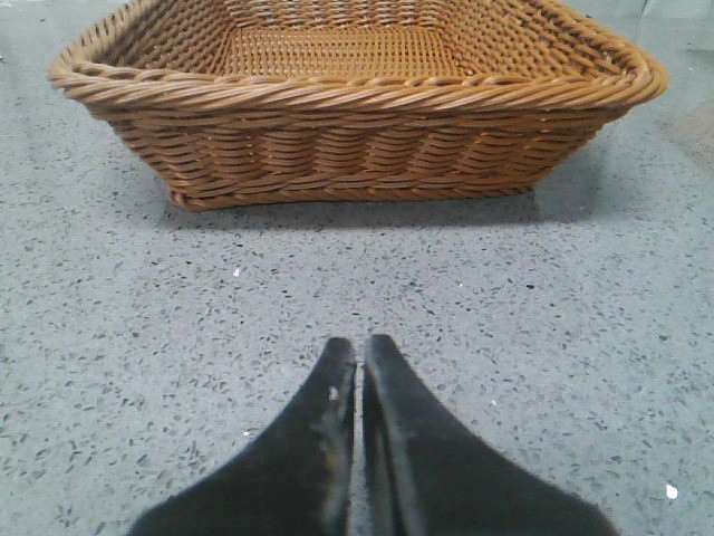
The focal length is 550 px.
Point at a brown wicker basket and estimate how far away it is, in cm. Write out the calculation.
Position in the image: (253, 101)
Edge pixels: (86, 104), (634, 104)
Apparent size = 634 - 86 = 548 px
Actual size ≈ 20.1 cm
Distance = focal length · actual size / apparent size = 550 · 20.1 / 548 = 20.2 cm
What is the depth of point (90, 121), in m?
0.337
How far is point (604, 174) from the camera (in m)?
0.292
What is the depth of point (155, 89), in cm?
19.0
